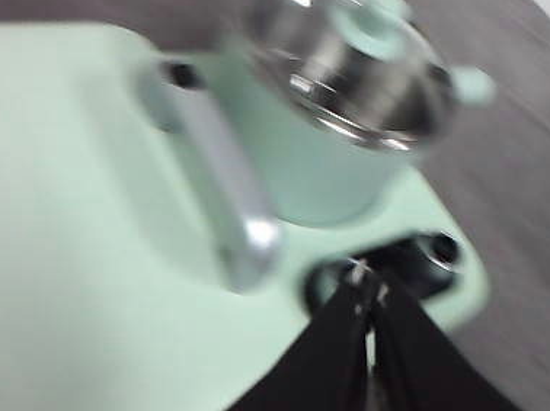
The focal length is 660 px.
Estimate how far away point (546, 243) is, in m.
0.64
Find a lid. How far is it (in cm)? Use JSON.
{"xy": [335, 42], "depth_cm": 40.9}
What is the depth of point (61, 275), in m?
0.29
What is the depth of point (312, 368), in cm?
8.7
